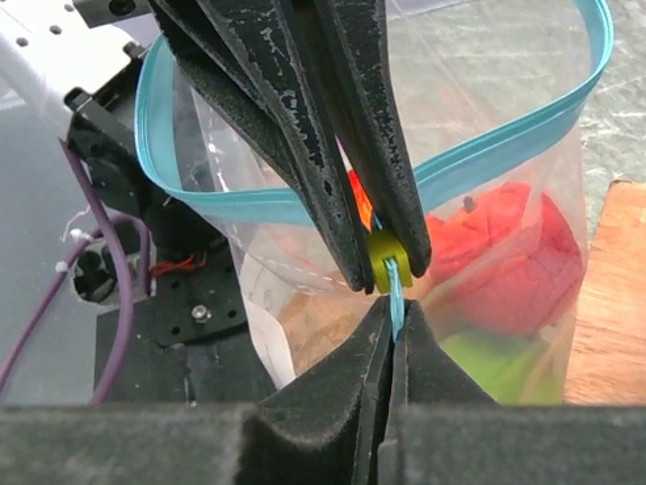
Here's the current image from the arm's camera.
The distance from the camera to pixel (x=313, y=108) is 109 mm.
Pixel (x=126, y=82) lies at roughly 365 mm from the camera.
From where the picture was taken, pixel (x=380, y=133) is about 112 mm away.
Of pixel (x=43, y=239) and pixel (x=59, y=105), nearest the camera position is pixel (x=59, y=105).
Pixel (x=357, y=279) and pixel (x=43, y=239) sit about 457 mm from each other.
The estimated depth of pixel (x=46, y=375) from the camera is 428 mm.
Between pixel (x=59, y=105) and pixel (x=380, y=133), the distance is 288 mm.
